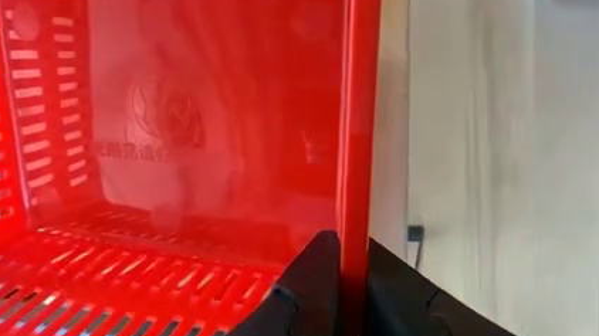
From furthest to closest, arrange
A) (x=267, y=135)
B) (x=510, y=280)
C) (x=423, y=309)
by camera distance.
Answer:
(x=510, y=280) > (x=267, y=135) > (x=423, y=309)

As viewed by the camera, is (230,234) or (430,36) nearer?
(230,234)

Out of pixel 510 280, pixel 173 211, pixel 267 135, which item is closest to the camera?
pixel 267 135

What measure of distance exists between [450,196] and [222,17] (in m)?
0.215

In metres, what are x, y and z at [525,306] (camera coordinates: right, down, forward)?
(0.161, 0.099, 0.320)

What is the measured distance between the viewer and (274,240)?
20.5cm

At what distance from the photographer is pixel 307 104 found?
192 mm

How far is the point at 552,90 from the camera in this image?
0.309 metres

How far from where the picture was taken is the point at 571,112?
30.6cm

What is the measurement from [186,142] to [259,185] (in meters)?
0.040

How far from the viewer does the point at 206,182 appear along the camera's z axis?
0.213m

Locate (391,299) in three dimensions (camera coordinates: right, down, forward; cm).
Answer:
(1.4, 2.1, 7.1)

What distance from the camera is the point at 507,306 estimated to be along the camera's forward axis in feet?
1.061

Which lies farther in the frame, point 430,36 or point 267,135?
point 430,36

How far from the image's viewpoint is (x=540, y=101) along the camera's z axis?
0.312 metres

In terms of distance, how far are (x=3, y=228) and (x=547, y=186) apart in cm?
33.1

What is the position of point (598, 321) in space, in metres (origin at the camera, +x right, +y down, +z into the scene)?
(0.204, 0.105, 0.306)

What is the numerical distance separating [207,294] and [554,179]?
249 millimetres

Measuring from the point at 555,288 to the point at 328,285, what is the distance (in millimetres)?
302

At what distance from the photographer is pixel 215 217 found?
21.4 cm

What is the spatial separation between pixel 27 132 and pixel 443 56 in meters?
0.268

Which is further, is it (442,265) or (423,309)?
(442,265)

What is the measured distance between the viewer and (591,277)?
0.306 metres
